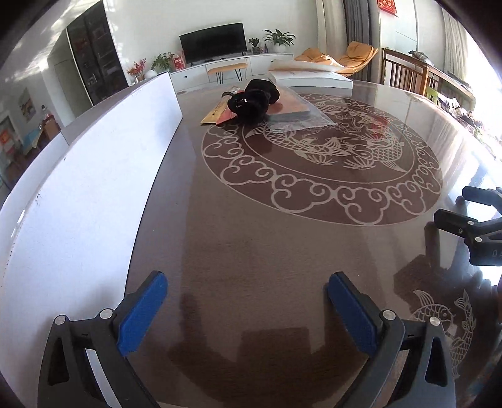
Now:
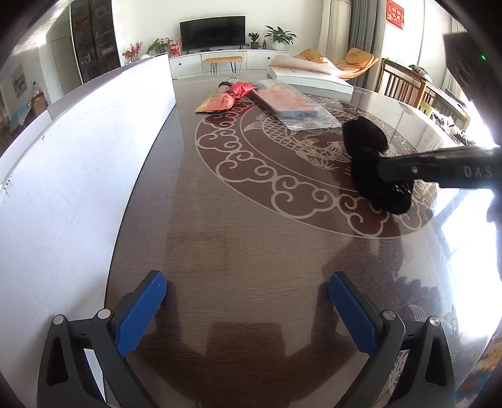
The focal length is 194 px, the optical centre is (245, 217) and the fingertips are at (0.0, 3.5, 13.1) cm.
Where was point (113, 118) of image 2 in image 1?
[125, 137]
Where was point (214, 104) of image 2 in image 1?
[217, 115]
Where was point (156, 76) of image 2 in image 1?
[161, 93]
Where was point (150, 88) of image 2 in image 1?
[156, 106]
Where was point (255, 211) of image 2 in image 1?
[256, 209]
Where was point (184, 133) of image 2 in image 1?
[193, 144]
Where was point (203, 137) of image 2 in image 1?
[208, 146]
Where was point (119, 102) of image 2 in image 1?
[129, 122]
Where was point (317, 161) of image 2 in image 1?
[315, 158]
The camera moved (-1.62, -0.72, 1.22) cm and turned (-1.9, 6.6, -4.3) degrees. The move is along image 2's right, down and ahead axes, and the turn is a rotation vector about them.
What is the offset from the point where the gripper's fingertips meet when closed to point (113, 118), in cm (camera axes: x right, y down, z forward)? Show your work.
Same point in image 1: (125, 137)
Lens distortion: too large to triangulate
Depth ≈ 11.6 cm
Right of the camera ≈ -10.9 cm
Down from the camera ≈ -8.2 cm
From the fingertips = (right, down, depth) - fingertips = (-10.9, -8.2, 11.6) - (0.0, 3.5, 13.1) = (-10.9, -11.7, -1.5) cm
Between the fingers? no
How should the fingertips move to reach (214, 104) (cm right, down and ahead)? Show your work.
Same point in image 1: (217, 115)
Lens distortion: too large to triangulate
Depth ≈ 24.3 cm
Right of the camera ≈ -4.6 cm
Down from the camera ≈ -16.4 cm
From the fingertips = (right, down, depth) - fingertips = (-4.6, -16.4, 24.3) - (0.0, 3.5, 13.1) = (-4.6, -19.9, 11.2) cm
Between the fingers? no
